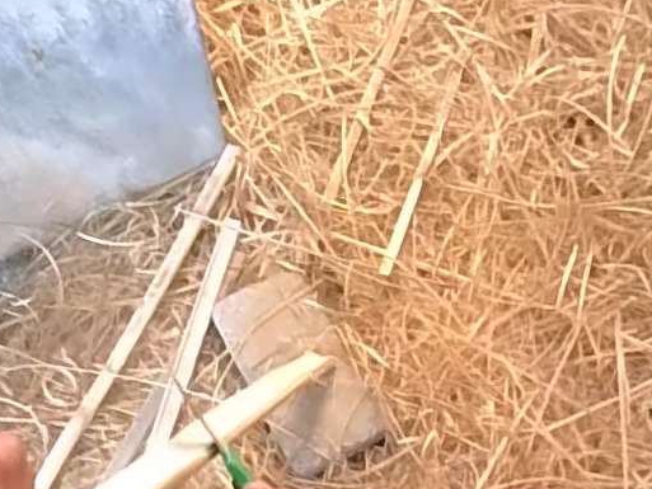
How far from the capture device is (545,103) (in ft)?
3.167

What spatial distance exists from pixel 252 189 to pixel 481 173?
281 millimetres

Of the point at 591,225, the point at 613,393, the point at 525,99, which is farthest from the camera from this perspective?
the point at 525,99

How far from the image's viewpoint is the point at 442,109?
99.2cm

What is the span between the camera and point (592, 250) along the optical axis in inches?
33.69

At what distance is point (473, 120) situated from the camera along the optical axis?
980mm

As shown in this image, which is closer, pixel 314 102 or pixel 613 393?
pixel 613 393

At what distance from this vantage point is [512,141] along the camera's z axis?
95.4 cm

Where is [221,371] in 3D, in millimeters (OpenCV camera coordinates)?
(-111, 137, 813)

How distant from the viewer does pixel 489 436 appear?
723mm

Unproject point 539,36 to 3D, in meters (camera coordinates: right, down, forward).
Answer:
(0.284, -0.275, 1.028)

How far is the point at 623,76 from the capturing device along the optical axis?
3.189 feet

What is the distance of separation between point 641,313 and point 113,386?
22.96 inches

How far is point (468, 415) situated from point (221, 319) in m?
0.287

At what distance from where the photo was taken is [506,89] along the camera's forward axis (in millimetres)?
990

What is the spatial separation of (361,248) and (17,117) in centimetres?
38.7

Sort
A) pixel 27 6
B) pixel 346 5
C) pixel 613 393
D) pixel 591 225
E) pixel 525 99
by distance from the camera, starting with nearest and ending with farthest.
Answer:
pixel 27 6, pixel 613 393, pixel 591 225, pixel 525 99, pixel 346 5

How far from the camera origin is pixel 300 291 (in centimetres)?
83.6

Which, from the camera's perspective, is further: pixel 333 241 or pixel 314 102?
pixel 314 102

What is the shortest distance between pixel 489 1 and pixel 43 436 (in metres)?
0.785

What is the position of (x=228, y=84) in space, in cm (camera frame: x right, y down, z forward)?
(-12.4, -20.3, 98.9)

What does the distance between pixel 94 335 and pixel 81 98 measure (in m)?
0.261
